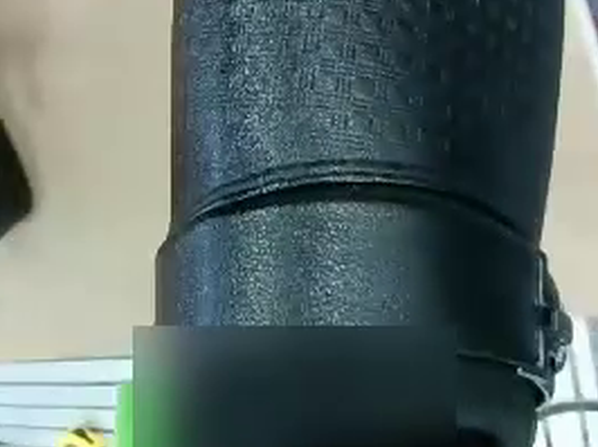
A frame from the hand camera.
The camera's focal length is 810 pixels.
the glossy black leather dress shoe located at (374, 7) z-depth - 11.7 centimetres.
measured depth of the point at (529, 43) - 12.9 centimetres.
depth of the point at (212, 73) - 12.4 centimetres.
the point at (423, 227) z-depth - 11.3 centimetres.
the point at (57, 320) or the point at (320, 28) farther away - The point at (57, 320).
which farther the point at (64, 297) vs the point at (212, 28) - The point at (64, 297).
